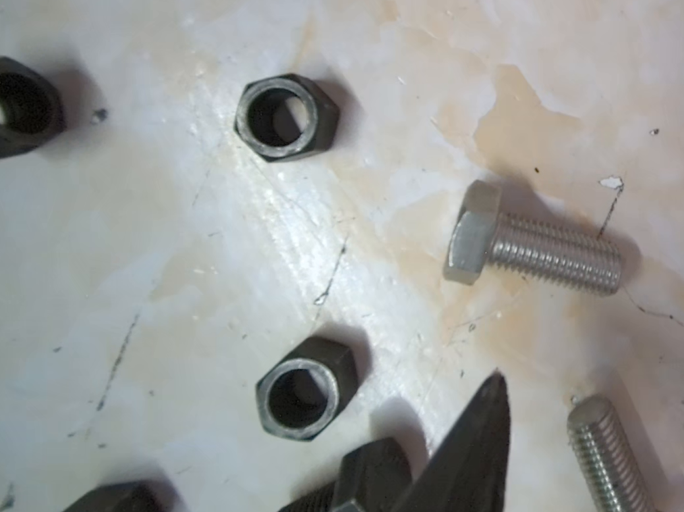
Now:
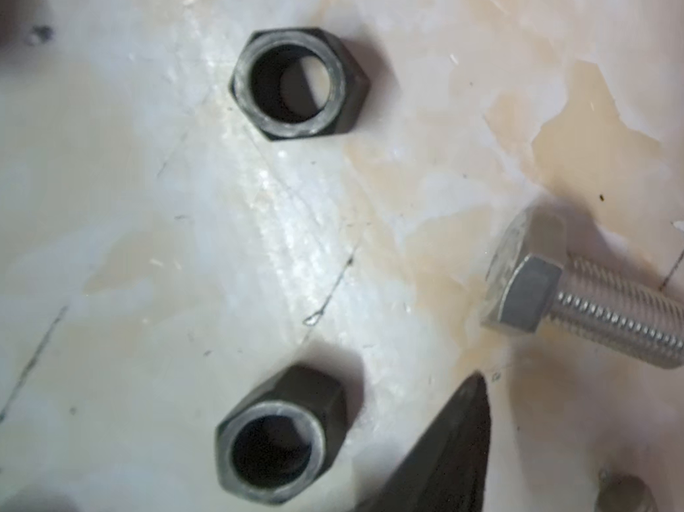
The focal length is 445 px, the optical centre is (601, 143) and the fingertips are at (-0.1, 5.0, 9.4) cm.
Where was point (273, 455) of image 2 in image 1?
[303, 409]
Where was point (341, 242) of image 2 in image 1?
[334, 236]
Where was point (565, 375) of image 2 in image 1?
[530, 319]
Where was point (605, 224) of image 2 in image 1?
[543, 191]
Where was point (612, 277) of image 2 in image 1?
[548, 229]
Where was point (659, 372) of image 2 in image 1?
[600, 301]
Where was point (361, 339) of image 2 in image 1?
[360, 310]
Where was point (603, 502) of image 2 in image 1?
[571, 419]
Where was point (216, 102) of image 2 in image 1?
[228, 144]
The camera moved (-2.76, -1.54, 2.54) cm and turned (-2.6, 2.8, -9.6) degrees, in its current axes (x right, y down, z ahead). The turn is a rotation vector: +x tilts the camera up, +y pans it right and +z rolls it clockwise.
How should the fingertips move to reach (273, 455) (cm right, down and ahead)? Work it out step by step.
Same point in image 1: (303, 409)
Lens distortion: small
With the camera's turn undone = (303, 409) rotated by (2.6, -2.8, 9.6) degrees = (238, 336)
Parallax in y = 336 - 455 = -119 px
Pixels from centre = 336 - 143 = 193 px
Depth = (focal length * move down - pixels from centre * move ahead) / parallax = (445 * (-1.54) - 193 * 2.54) / (-119) = (-685.3 - 490.22) / (-119) = -1175.52 / (-119) = 9.9 cm
Right of the camera ≈ -7.3 cm
Down from the camera ≈ 6.6 cm
Offset = (right, down, depth) - fingertips = (-7.3, 6.6, 9.9) - (-0.1, 5.0, 9.4) = (-7.2, 1.6, 0.5) cm
Between the fingers? no
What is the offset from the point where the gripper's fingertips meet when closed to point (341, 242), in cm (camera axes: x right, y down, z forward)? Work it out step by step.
Same point in image 1: (334, 236)
Lens distortion: small
With the camera's turn undone = (334, 236) rotated by (2.6, -2.8, 9.6) degrees = (295, 169)
Parallax in y = 169 - 242 = -73 px
Pixels from centre = 169 - 143 = 26 px
Depth = (focal length * move down - pixels from centre * move ahead) / parallax = (445 * (-1.54) - 26 * 2.54) / (-73) = (-685.3 - 66.04) / (-73) = -751.34 / (-73) = 10.3 cm
Right of the camera = (x - centre x) * depth / focal length = (341 - 601) * 10.3 / 445 = -6.0 cm
Down from the camera = (y - centre y) * depth / focal length = (242 - 143) * 10.3 / 445 = 2.3 cm
Offset = (right, down, depth) - fingertips = (-6.0, 2.3, 10.3) - (-0.1, 5.0, 9.4) = (-5.9, -2.7, 0.9) cm
Between the fingers? no
